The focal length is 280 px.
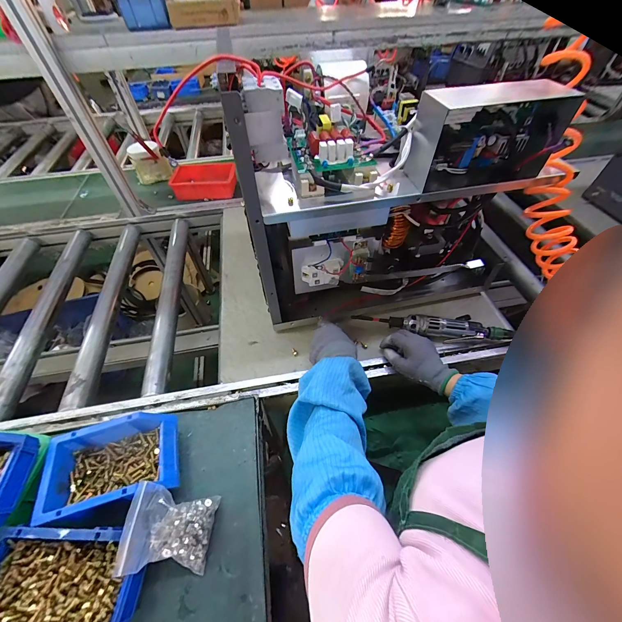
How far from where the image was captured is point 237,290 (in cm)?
69.5

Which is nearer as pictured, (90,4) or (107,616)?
(107,616)

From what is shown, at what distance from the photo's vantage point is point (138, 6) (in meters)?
0.576

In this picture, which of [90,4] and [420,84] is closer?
[90,4]

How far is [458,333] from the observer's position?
1.866 ft

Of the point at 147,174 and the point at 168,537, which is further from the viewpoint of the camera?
the point at 147,174

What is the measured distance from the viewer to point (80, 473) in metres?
0.408

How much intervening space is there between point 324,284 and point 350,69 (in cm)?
35.8

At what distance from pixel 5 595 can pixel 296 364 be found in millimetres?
453

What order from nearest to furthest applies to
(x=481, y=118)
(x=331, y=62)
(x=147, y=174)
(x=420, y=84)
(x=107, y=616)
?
(x=107, y=616) < (x=481, y=118) < (x=331, y=62) < (x=147, y=174) < (x=420, y=84)

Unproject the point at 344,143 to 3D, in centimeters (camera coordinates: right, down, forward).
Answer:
(4.7, -23.4, 39.7)

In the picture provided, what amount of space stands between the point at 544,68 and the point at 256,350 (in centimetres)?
68.7

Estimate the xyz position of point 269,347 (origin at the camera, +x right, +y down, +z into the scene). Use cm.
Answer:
(-8.6, 7.6, 58.9)

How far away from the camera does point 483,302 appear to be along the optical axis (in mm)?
658

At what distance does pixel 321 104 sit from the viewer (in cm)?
43.3

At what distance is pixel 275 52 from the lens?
2.106ft

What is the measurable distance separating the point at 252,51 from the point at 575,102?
641 millimetres

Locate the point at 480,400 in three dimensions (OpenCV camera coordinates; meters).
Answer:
(0.257, 0.135, 0.430)

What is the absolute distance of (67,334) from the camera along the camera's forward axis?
1.367 m

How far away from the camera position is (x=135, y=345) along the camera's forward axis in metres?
0.880

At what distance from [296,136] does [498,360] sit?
0.564 meters

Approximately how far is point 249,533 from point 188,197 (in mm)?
889

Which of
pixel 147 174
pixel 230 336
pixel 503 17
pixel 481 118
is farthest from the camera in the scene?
pixel 147 174
